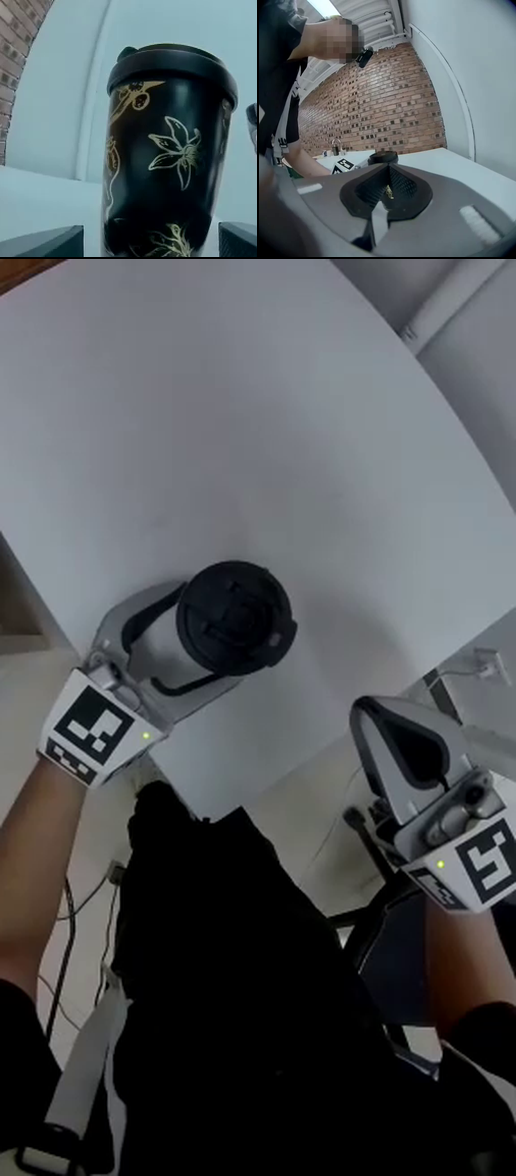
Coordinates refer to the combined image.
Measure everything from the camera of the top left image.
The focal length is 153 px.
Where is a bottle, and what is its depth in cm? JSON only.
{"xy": [170, 189], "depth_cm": 6.8}
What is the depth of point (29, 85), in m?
0.578
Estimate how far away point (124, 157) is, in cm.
7.4
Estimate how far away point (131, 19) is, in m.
0.602
